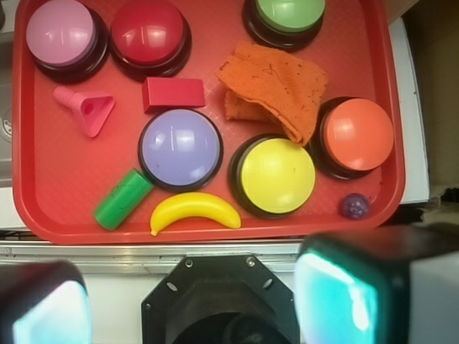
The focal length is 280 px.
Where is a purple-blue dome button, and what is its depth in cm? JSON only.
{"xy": [180, 148], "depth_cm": 25.5}
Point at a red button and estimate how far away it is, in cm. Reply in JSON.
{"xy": [149, 34], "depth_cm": 26.2}
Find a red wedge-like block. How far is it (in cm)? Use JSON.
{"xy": [172, 93], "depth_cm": 28.0}
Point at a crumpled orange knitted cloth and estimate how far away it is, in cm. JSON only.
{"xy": [275, 86], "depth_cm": 25.7}
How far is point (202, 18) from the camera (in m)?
0.30
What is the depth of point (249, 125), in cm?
29.4
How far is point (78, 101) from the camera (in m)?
0.26
